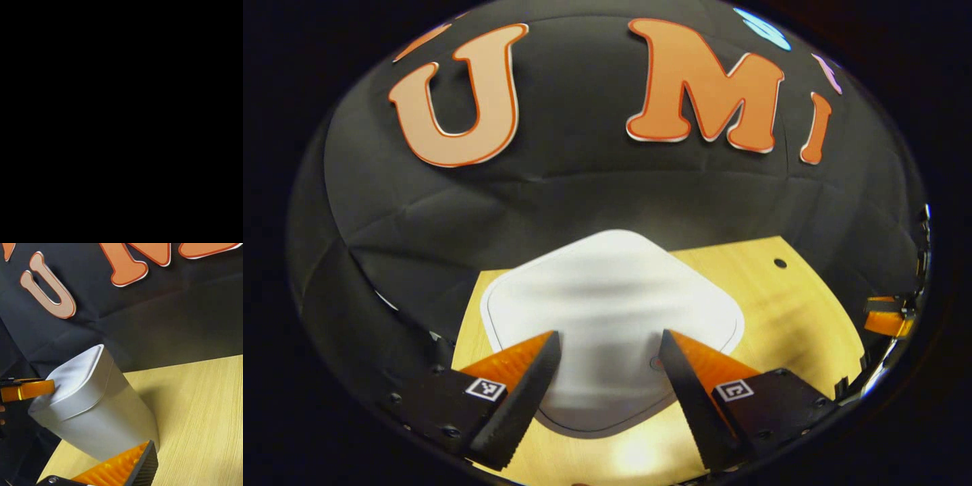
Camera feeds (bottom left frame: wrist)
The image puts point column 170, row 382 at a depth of 74.6 cm.
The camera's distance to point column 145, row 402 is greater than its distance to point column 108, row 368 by 24.9 cm.
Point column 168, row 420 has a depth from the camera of 59.1 cm.
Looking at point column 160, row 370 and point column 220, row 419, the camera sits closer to point column 220, row 419.
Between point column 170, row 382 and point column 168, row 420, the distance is 20.3 cm.
